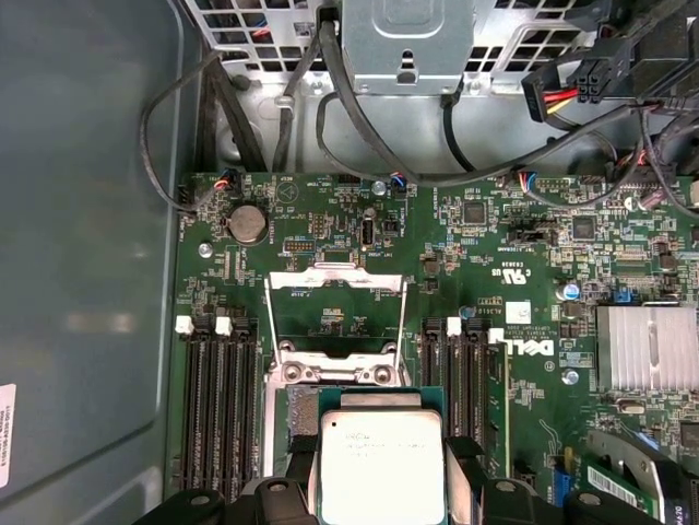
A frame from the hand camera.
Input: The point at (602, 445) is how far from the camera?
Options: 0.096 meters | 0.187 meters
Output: 0.187 meters
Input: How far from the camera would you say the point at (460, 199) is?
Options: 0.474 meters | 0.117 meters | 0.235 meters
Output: 0.235 meters
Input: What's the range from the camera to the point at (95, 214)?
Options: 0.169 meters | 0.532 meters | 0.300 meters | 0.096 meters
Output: 0.169 meters
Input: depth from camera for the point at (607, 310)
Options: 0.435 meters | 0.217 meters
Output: 0.217 meters
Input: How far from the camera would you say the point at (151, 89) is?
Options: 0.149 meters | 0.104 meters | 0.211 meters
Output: 0.211 meters
